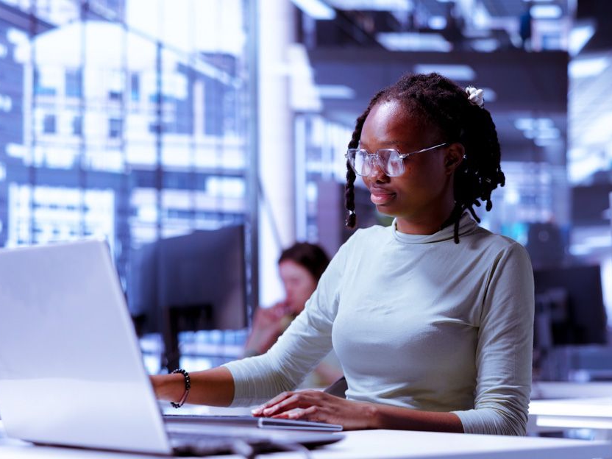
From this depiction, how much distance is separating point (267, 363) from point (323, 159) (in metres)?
4.88

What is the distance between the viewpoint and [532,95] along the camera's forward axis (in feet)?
22.6

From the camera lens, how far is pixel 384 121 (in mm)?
1645

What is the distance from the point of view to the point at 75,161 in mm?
4370

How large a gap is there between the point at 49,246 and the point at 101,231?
12.3 feet

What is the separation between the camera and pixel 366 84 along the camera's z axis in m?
6.65

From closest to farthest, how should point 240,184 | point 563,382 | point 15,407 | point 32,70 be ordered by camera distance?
point 15,407, point 563,382, point 32,70, point 240,184

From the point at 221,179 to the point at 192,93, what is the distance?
633 millimetres

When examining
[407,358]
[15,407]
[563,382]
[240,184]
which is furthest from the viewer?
[240,184]

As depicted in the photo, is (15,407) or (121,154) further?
(121,154)

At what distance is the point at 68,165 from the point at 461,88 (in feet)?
9.73

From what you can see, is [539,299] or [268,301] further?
[268,301]

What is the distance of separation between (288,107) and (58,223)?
98.0 inches

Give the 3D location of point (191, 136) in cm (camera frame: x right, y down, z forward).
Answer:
(-69, -56, 538)

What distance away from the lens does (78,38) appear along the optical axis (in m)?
4.42

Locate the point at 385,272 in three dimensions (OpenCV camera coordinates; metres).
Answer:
(0.15, 0.08, 1.66)

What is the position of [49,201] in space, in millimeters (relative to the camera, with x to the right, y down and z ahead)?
(-1212, -134, 4259)

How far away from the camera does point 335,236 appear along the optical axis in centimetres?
586

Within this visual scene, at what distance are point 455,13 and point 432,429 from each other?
5.85 metres

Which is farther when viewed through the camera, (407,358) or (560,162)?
(560,162)

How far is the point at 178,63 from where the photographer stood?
5.26 meters

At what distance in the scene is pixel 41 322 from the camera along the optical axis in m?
0.97

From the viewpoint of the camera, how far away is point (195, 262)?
3.41 m
